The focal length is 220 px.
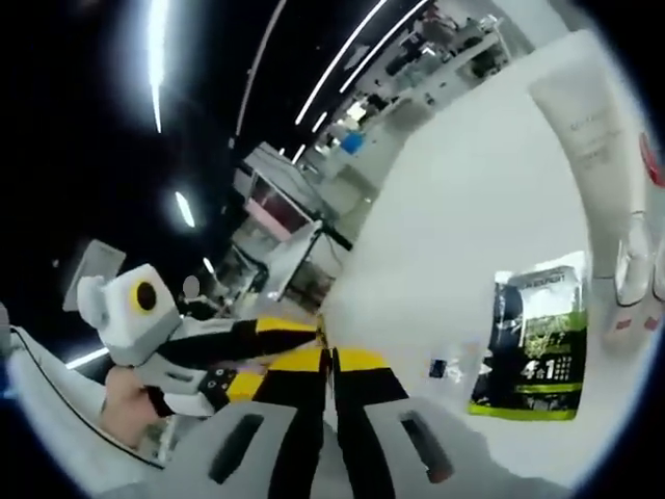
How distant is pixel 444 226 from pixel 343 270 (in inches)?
13.26

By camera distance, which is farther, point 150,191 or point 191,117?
point 150,191

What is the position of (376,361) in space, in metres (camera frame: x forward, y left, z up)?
(0.089, -0.021, -0.050)

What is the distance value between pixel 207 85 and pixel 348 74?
9.396 feet

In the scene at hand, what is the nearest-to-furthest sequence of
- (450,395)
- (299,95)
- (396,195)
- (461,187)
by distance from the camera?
(450,395) → (461,187) → (396,195) → (299,95)

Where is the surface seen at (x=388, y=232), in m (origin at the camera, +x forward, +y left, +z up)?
(0.549, -0.151, 0.047)

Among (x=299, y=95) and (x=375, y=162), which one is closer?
(x=375, y=162)

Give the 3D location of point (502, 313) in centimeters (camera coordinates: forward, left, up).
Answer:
(17.2, -18.3, -6.6)

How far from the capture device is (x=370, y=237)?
2.054ft

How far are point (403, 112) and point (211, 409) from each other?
2.17 meters

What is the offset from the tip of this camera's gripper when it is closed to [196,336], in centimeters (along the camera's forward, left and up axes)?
(2.6, 12.4, -1.8)

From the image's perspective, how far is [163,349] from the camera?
129 millimetres

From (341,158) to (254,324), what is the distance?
3221 mm

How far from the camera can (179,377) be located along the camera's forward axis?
10.2 cm

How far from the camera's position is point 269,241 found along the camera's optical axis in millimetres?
4255

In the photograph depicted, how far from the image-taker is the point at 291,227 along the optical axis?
73.9 centimetres

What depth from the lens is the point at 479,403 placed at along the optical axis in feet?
0.43

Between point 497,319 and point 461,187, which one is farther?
point 461,187

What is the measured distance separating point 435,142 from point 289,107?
432.4 centimetres

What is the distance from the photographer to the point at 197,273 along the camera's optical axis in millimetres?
3812

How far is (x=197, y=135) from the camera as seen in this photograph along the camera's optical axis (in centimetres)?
47.5

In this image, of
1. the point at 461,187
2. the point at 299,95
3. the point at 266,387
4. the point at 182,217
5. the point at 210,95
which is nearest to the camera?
the point at 266,387

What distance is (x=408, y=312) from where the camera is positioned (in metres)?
0.31

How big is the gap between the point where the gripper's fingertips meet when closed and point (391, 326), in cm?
22.3

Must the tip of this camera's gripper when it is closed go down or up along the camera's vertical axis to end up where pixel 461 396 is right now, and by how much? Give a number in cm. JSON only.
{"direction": "down", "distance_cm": 9.1}

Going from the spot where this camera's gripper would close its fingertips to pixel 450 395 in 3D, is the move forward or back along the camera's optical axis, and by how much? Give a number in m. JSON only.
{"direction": "forward", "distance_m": 0.039}

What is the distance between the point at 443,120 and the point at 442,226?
651mm
